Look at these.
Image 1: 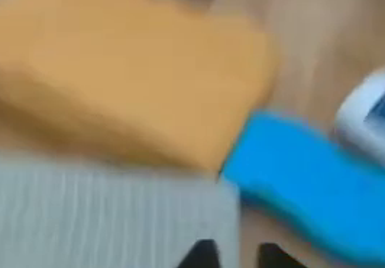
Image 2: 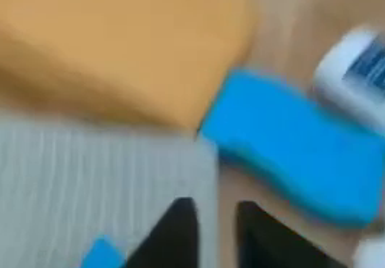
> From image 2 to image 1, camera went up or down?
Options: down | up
up
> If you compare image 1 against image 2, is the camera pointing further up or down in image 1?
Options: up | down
up
